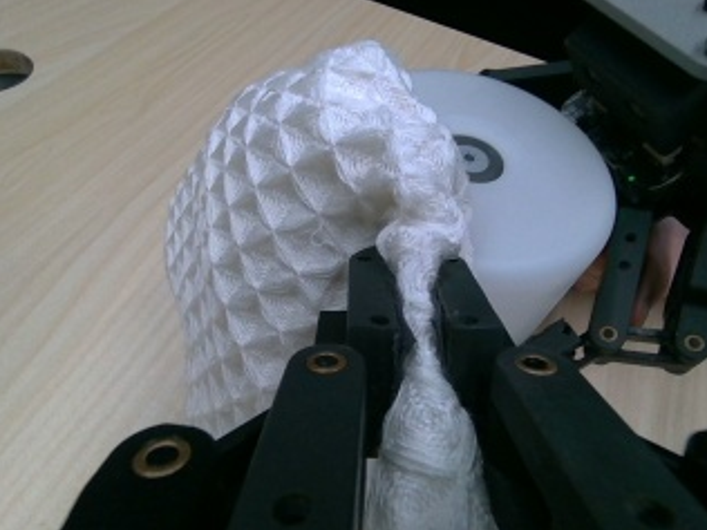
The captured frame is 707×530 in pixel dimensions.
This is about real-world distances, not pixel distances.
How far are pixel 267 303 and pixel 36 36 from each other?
0.348 m

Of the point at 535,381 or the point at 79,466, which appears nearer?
the point at 535,381

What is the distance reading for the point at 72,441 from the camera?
190mm

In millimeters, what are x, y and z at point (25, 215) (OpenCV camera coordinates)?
(-169, -25, 252)

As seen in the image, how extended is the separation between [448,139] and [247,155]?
0.165ft

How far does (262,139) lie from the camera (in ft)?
0.377

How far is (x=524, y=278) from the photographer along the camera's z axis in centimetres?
10.9

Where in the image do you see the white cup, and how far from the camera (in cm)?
(531, 206), 12.1 cm

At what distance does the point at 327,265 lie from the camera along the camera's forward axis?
4.39 inches

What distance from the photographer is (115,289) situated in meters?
0.232

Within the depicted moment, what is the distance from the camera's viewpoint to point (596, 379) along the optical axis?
23.3 centimetres

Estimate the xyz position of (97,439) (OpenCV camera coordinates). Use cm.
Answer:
(-10.1, 6.9, 19.2)

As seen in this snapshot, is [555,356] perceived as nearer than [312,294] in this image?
Yes

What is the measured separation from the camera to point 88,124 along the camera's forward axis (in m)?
0.298

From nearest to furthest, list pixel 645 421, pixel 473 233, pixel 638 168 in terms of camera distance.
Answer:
pixel 473 233, pixel 638 168, pixel 645 421

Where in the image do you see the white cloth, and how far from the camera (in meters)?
(303, 206), 0.109 meters

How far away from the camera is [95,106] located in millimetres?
308

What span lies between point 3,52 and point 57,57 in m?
0.036

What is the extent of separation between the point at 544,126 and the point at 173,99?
10.22 inches
